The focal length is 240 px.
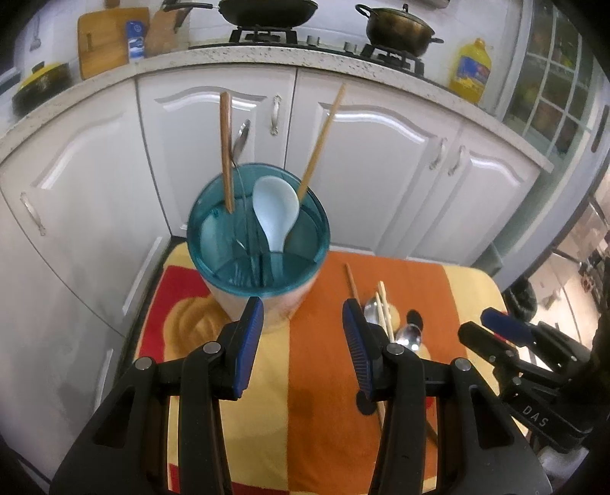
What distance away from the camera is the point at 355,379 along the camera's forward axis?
22.9 centimetres

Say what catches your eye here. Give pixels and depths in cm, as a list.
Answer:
- white spoon (275,209): 22.2 cm

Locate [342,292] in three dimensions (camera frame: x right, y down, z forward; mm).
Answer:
(52, 56, 303)

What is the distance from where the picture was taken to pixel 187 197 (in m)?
0.723

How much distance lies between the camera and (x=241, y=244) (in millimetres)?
232

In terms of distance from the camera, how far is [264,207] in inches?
8.86

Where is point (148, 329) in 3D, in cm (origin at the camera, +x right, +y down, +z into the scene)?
(-18.5, 9.5, 22.8)

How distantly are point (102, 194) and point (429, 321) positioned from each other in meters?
0.744

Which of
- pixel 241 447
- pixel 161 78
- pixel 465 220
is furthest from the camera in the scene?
pixel 465 220

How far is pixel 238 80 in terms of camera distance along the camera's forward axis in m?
0.434

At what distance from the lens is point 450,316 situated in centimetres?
29.5

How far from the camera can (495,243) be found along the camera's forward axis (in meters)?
0.791

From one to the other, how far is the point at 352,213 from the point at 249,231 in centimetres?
55.2

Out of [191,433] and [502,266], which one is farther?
[502,266]

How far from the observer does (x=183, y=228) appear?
84.6cm

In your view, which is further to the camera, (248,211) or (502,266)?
(502,266)

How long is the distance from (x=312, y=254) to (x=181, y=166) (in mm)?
631

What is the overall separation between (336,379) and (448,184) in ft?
2.145
